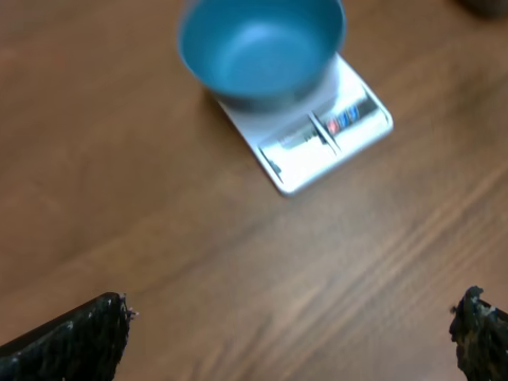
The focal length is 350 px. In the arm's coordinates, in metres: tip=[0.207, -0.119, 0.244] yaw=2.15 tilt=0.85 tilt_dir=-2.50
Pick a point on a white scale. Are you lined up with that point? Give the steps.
White scale: pixel (305, 138)
Spot straight below the gripper: (311, 327)
Offset right in the picture ~ -0.005 m
Offset up in the picture ~ 0.195 m
Picture right, in the arm's axes = (cos(yaw), sin(yaw)) = (cos(2.15), sin(2.15)) = (-0.547, 0.837)
Picture up, in the arm's axes = (-sin(yaw), cos(yaw)) = (-0.837, -0.547)
Move = offset right * picture right + offset up * picture up = -0.005 * (-0.547, 0.837) + 0.195 * (-0.837, -0.547) = (-0.160, -0.111) m
New position = tip + move = (0.207, -0.119) + (-0.160, -0.111) = (0.047, -0.230) m
Distance to move = sqrt((-0.160)**2 + (-0.111)**2) = 0.195 m
Lined up (within 0.02 m)? 0.195 >= 0.02, so no
